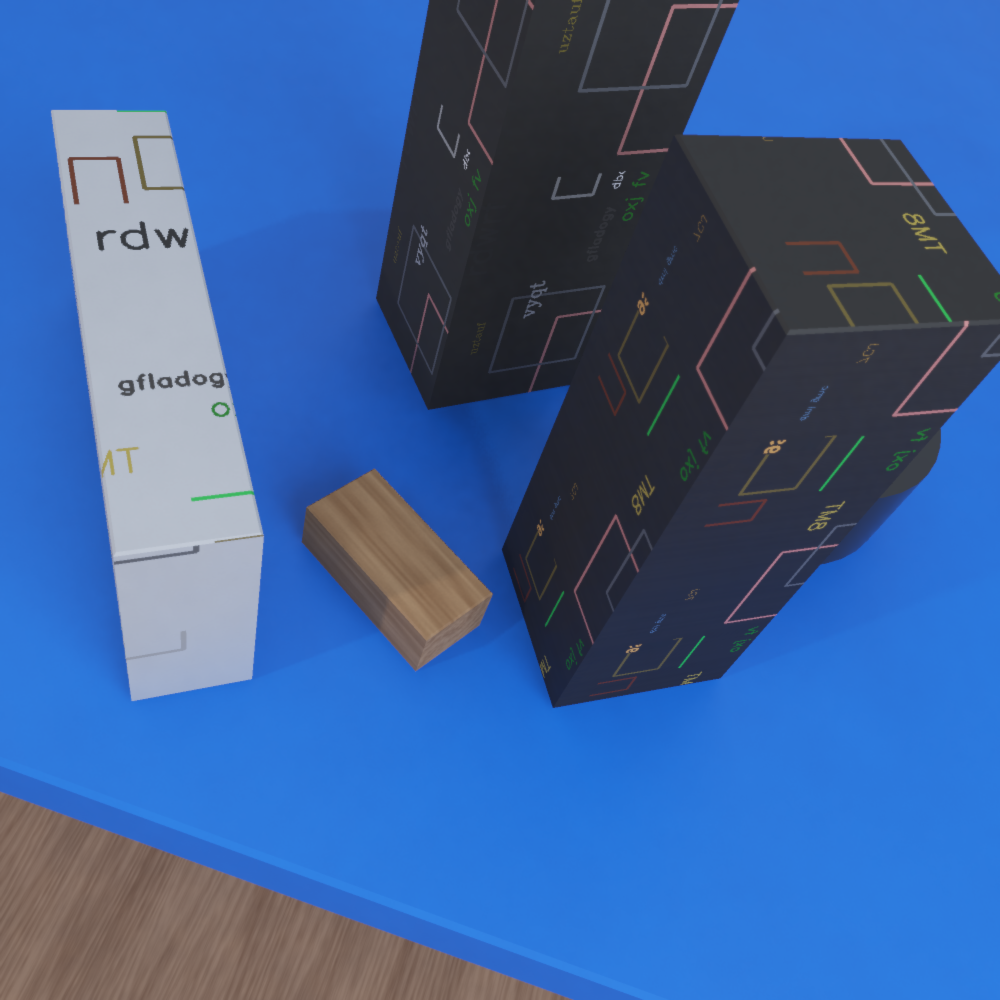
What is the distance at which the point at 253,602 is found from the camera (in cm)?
30.9

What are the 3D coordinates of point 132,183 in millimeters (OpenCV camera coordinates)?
(-122, -105, 348)

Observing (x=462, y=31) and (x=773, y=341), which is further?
(x=462, y=31)

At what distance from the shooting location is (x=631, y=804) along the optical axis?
0.36m

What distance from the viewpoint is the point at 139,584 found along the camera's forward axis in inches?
11.13

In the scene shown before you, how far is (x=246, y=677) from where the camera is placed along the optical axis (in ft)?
1.14

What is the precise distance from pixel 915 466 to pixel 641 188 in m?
0.15

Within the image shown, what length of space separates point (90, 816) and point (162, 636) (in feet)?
0.24

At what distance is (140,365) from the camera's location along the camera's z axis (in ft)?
1.00

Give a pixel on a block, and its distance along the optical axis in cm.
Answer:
(395, 568), 36.1 cm

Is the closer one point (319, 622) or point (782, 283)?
point (782, 283)

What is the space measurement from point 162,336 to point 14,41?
30.3 centimetres

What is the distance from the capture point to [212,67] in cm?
54.0

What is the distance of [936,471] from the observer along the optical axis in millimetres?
486

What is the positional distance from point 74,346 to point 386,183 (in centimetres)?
17.9

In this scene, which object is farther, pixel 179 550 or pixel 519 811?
pixel 519 811

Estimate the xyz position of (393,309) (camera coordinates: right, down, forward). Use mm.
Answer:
(-46, -82, 450)

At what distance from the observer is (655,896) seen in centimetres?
34.0
